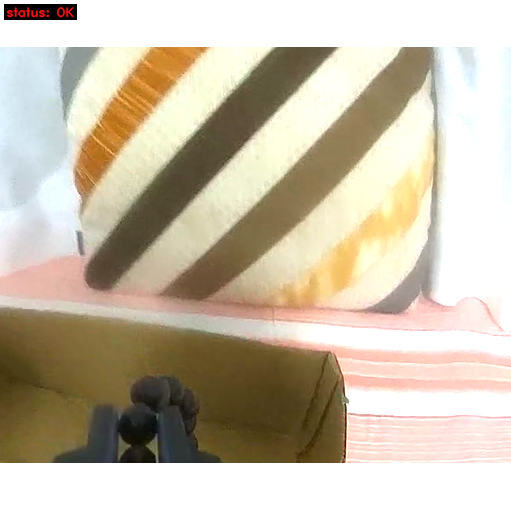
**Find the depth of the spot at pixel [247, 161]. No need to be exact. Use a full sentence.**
The range from the camera to the spot at pixel [247, 161] is 363 millimeters.

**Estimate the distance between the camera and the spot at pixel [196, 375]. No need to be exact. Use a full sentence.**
In camera coordinates, the spot at pixel [196, 375] has a depth of 277 millimeters.

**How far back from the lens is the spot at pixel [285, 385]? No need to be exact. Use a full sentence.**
The spot at pixel [285, 385] has a depth from the camera of 273 millimeters.

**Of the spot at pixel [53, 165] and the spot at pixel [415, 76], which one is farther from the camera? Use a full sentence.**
Of the spot at pixel [415, 76] and the spot at pixel [53, 165], the one with the larger depth is the spot at pixel [53, 165].

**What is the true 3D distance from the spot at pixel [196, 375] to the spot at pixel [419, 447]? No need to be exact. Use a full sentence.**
The spot at pixel [419, 447] lies at a distance from the spot at pixel [196, 375] of about 196 millimeters.

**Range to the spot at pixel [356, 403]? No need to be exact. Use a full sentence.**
The distance from the camera to the spot at pixel [356, 403] is 338 millimeters.

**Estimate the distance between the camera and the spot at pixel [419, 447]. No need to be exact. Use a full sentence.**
The spot at pixel [419, 447] is at a depth of 300 millimeters.

